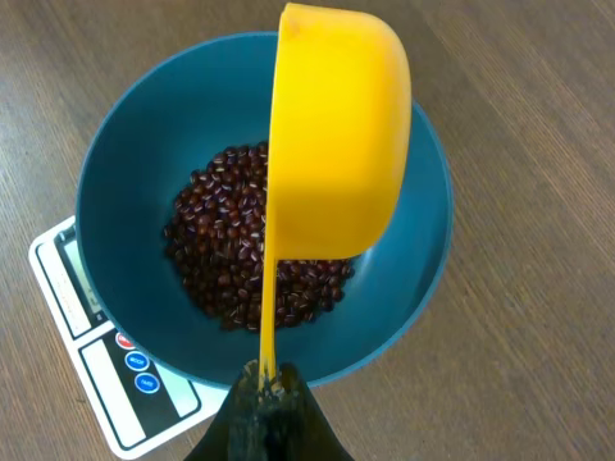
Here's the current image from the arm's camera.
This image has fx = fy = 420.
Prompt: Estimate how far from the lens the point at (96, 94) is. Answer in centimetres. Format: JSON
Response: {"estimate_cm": 30}

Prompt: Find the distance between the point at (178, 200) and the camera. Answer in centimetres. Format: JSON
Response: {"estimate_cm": 24}

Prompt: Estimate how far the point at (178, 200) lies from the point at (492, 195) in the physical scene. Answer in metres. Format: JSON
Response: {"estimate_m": 0.22}

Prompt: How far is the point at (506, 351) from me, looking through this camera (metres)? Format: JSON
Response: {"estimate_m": 0.28}

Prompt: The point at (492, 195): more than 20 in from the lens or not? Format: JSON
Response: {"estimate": false}

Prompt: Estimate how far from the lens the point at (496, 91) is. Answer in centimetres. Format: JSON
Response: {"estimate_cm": 32}

